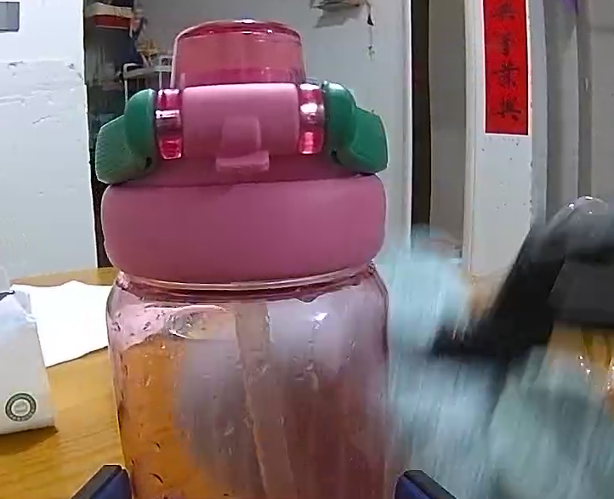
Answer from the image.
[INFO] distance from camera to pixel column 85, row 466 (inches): 11.7
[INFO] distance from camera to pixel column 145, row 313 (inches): 4.9
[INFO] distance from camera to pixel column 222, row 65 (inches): 4.6
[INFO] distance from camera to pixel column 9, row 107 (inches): 63.2
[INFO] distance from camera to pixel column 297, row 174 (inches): 4.8
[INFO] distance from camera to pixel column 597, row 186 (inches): 140.4
